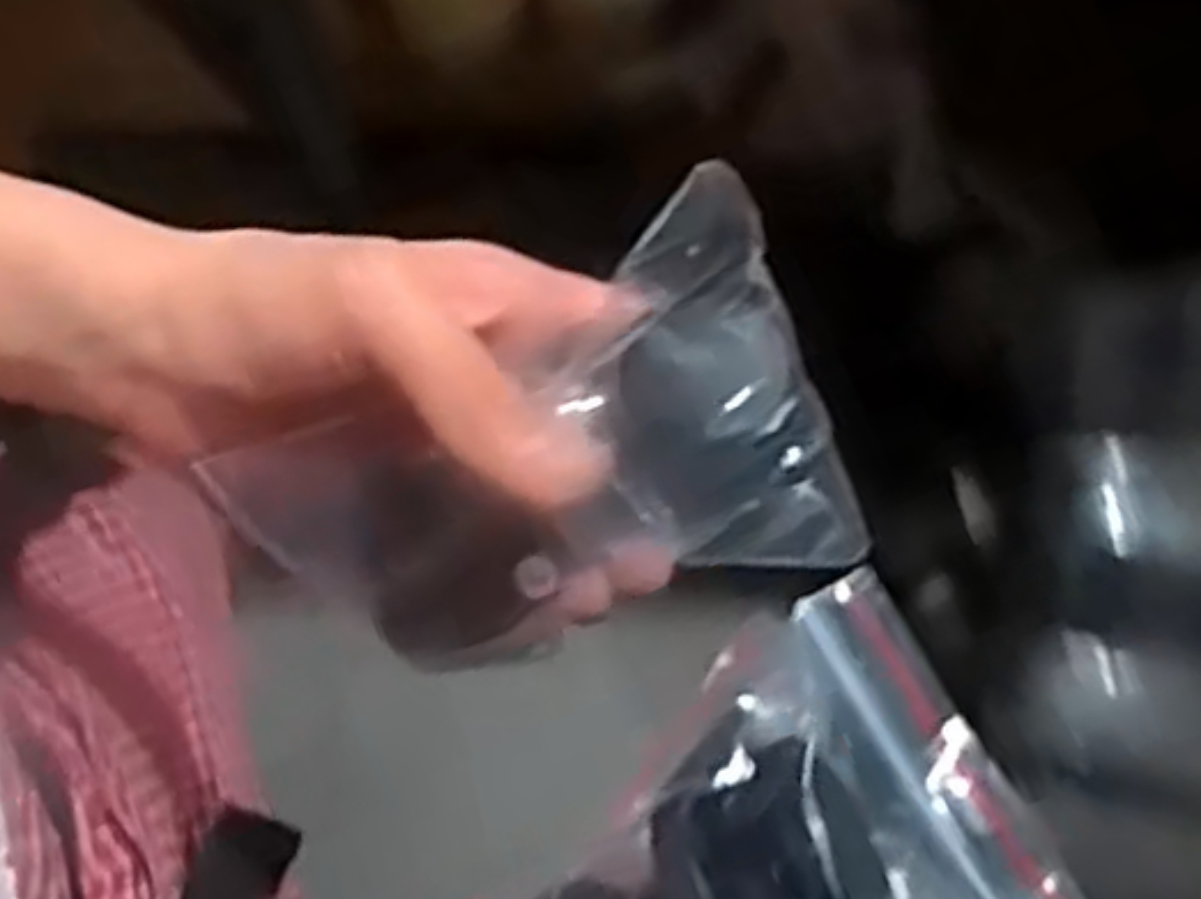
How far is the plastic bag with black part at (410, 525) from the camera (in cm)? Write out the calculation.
Endpoints: (238, 535), (762, 216)
Real size ~ 14.7 cm
Size in pixels = sqrt((762 - 238)**2 + (535 - 216)**2) = 613 px
Focal length ~ 1430 px
Depth = focal length * real size / size in pixels = 1430 * 14.7 / 613 = 34.3 cm
